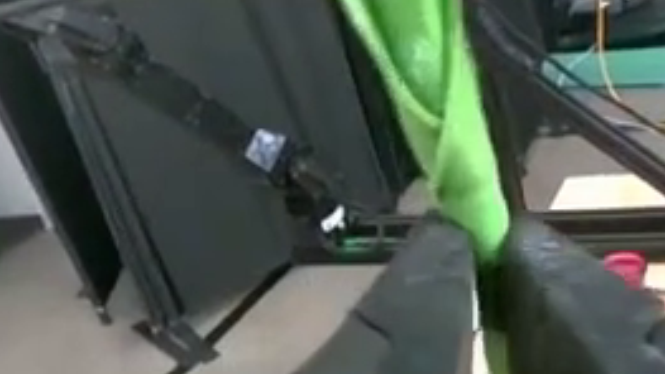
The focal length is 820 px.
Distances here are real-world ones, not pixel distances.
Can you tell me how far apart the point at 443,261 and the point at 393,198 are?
10.084 feet

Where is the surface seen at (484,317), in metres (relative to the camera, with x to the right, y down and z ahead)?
(0.019, 0.016, 0.100)

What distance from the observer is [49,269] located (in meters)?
3.629

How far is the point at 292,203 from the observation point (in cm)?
96.2

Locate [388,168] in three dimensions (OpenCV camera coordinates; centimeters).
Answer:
(21.7, -7.5, 310.1)

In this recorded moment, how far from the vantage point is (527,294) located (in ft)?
0.280

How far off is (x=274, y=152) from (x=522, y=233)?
31.52 inches

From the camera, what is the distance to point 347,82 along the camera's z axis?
114.76 inches

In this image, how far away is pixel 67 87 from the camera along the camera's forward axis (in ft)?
8.027

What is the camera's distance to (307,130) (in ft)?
9.382

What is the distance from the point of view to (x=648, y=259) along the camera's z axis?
74.9cm

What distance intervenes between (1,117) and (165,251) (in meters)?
0.725

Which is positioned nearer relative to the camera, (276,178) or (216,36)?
(276,178)

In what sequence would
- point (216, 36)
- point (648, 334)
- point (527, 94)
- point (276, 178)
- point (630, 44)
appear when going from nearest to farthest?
1. point (648, 334)
2. point (527, 94)
3. point (276, 178)
4. point (216, 36)
5. point (630, 44)

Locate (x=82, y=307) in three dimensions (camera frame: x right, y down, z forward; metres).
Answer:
(-0.905, 0.430, 3.186)

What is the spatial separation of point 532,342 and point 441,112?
2.7cm

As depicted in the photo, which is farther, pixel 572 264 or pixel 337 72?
pixel 337 72

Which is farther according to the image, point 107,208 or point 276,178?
point 107,208

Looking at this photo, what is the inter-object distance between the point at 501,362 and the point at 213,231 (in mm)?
2691

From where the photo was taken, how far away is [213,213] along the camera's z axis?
274.3 cm

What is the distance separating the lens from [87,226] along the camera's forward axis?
3.014 meters

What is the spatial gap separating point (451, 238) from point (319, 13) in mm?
2769

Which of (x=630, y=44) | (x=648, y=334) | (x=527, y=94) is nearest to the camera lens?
(x=648, y=334)
